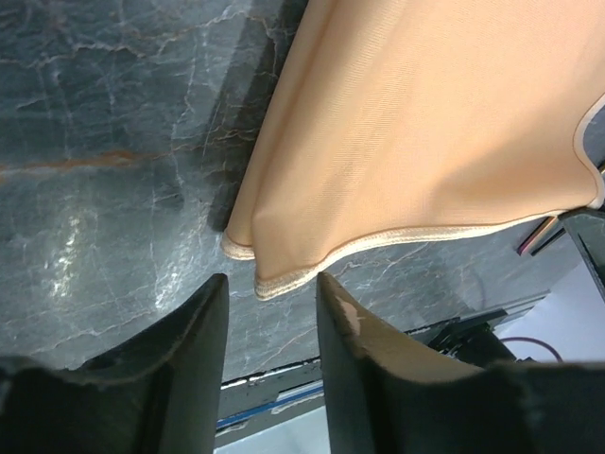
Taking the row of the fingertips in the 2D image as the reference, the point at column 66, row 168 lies above it.
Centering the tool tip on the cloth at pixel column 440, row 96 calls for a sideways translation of 7 cm to the right.
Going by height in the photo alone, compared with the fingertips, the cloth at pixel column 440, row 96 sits higher.
